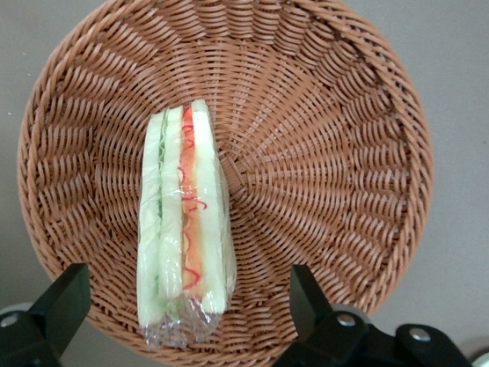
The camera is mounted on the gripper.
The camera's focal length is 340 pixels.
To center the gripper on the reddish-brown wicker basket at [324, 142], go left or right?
Confirmed: right.

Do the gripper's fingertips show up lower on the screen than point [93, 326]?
No.

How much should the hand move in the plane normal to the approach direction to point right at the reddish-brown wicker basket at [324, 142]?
It's 3.8 in to the right and 1.9 in up in the gripper's frame.

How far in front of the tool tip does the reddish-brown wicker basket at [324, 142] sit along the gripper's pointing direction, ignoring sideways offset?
That'd be 4.6 in.

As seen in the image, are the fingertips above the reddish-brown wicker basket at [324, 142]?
No.

